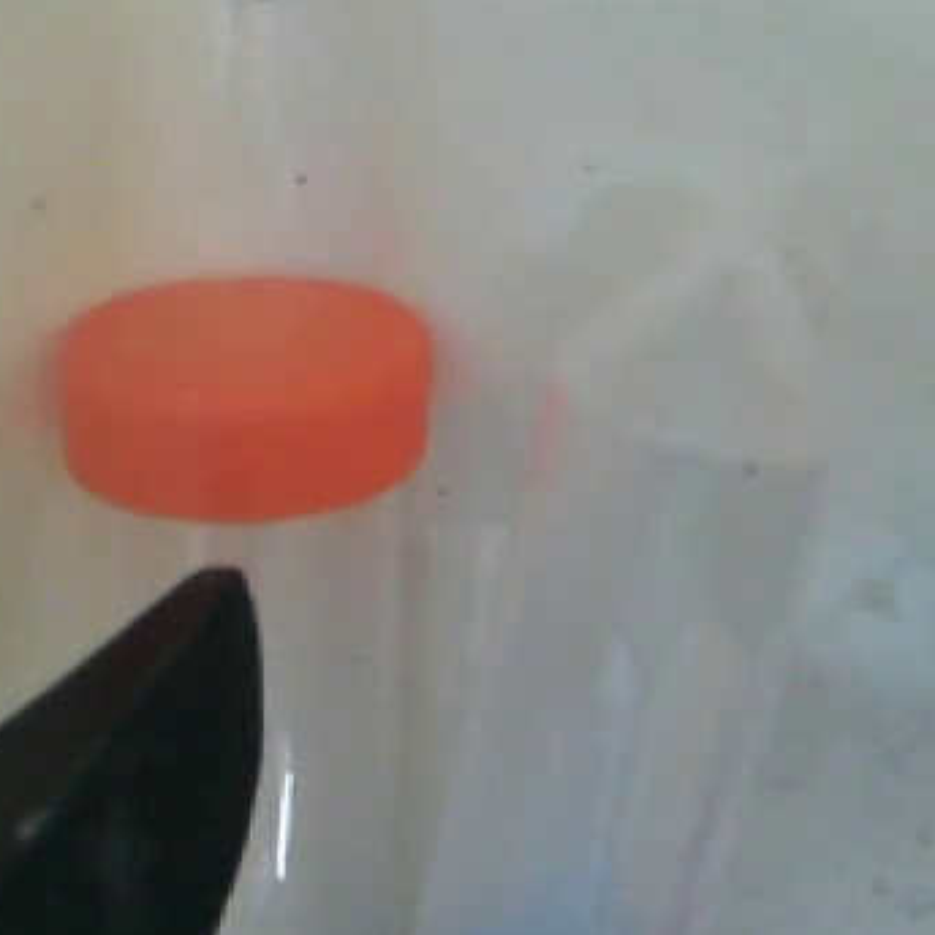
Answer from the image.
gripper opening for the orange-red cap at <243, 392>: 3.5 cm.
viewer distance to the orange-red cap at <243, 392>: 12.0 cm.
